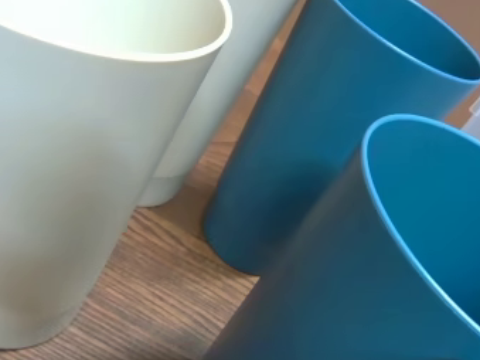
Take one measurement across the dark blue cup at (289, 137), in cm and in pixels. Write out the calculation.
Real size ≈ 17.3 cm
Edges: (206, 221), (421, 6)
Size in the image = sqrt((421 - 206)^2 + (221 - 6)^2) = 304 px
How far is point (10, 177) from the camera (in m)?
0.12
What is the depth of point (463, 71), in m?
0.23
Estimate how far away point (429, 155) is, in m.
0.15
